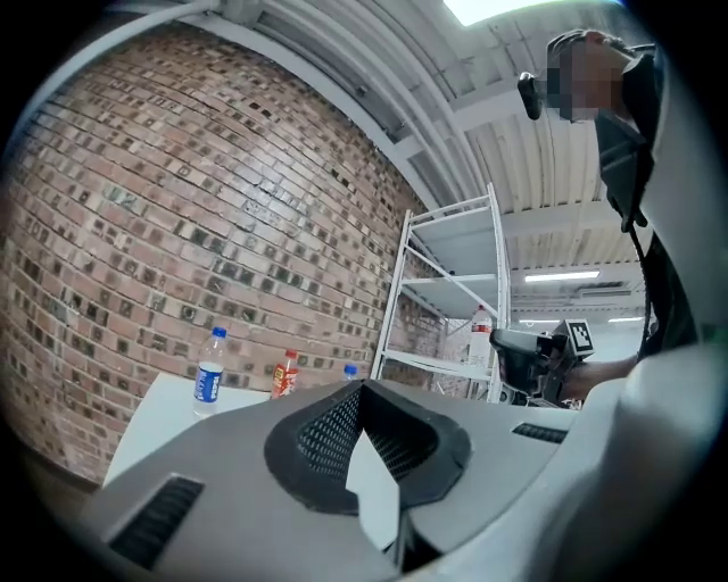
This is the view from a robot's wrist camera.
Query: At which pixel can you see a red bottle, and how far away, in mm?
Result: column 284, row 374, 420mm
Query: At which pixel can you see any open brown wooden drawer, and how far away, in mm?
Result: Not in view
Query: Give the depth of the spot at column 369, row 232 relative to the camera. [mm]
Result: Roughly 989mm
